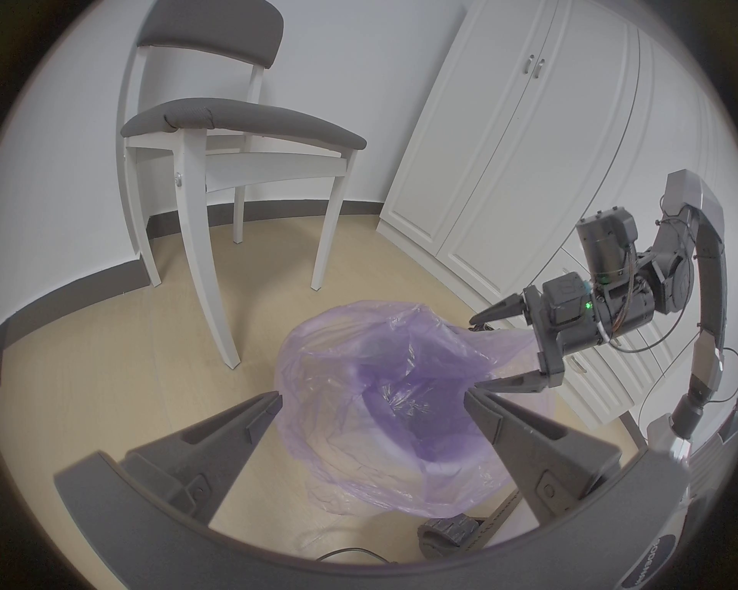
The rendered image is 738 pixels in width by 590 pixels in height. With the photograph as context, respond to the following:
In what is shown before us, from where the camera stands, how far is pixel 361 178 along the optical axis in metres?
1.050

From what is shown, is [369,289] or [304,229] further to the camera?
[304,229]

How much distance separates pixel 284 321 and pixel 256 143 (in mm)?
689

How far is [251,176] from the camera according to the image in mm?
197

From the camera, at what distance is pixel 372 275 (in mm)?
787

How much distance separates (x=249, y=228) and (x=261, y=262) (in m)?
0.253

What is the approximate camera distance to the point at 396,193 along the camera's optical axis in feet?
3.135

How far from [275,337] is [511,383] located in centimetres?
47.0

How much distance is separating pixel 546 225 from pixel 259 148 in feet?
3.653

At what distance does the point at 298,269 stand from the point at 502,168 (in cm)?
85.8

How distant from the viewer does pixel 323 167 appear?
0.317 meters

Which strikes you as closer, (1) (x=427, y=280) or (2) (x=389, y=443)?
(2) (x=389, y=443)

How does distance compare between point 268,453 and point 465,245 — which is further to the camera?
point 465,245

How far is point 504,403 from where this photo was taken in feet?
0.210

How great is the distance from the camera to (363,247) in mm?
929

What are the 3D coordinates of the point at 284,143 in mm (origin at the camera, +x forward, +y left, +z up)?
(651, 342, 624)

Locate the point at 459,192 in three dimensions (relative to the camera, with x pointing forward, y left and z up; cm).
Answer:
(74.0, -38.6, 44.1)

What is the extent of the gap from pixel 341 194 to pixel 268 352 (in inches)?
15.84

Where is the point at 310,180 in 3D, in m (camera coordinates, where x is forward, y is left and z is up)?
(0.858, 0.278, 0.559)

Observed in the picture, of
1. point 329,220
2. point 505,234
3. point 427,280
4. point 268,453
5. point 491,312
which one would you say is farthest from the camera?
point 427,280

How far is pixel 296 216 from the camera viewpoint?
0.945 m

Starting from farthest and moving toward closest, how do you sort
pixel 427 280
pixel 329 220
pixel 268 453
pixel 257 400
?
pixel 427 280, pixel 329 220, pixel 268 453, pixel 257 400

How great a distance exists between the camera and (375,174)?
1.100m
